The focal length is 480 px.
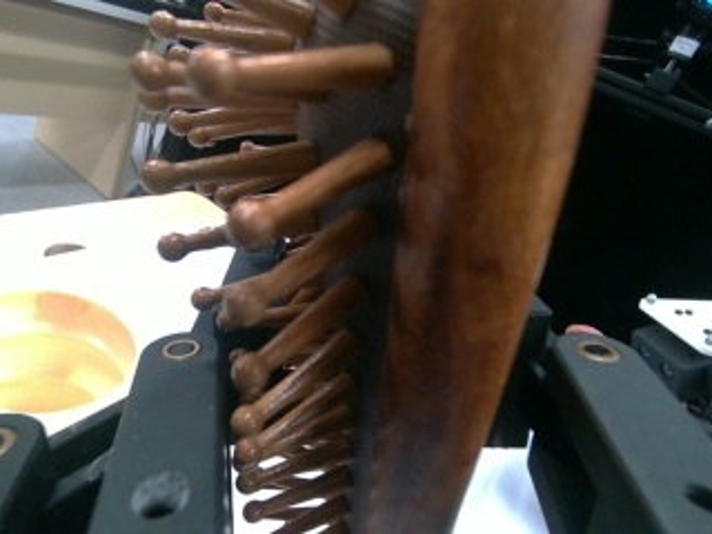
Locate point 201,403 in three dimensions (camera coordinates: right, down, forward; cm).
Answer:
(-2.1, 1.8, 6.3)

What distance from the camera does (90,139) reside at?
1.758 meters

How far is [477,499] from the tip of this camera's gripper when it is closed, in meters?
0.327

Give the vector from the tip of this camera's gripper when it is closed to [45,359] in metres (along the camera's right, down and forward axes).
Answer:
(-0.156, 0.039, 0.116)

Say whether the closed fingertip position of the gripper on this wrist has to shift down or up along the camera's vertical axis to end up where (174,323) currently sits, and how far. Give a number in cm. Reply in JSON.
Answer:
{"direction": "down", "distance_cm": 4.0}

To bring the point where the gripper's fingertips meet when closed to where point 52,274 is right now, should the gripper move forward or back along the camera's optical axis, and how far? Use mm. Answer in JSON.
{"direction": "forward", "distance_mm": 263}

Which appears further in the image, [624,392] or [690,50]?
[690,50]

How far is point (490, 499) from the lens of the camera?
0.380 meters

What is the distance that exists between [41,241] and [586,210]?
41.10 inches

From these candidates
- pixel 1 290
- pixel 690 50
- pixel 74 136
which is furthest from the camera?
pixel 74 136

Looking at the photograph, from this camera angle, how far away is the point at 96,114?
1.583 metres

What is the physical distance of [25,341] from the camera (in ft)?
0.738

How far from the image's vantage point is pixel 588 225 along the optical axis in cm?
110.3

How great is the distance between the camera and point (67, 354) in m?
0.232

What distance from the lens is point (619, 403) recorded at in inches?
2.60

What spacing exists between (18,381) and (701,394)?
381 mm

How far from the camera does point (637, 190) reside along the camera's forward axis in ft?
3.388

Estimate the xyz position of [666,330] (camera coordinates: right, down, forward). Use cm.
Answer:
(19.7, 4.1, 32.7)

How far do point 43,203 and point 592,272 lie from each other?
5.679ft

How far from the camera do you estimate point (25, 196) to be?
5.298 feet

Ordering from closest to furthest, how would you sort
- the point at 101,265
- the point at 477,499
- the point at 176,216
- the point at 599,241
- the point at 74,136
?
1. the point at 477,499
2. the point at 101,265
3. the point at 176,216
4. the point at 599,241
5. the point at 74,136

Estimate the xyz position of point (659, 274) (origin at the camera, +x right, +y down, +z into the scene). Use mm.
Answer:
(615, 16, 1044)

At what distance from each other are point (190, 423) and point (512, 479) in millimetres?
406

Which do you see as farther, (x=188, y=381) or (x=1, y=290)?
(x=1, y=290)

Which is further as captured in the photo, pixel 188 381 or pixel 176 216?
pixel 176 216

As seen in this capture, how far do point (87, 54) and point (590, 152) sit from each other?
1467mm

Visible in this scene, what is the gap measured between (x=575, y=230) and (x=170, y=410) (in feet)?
3.866
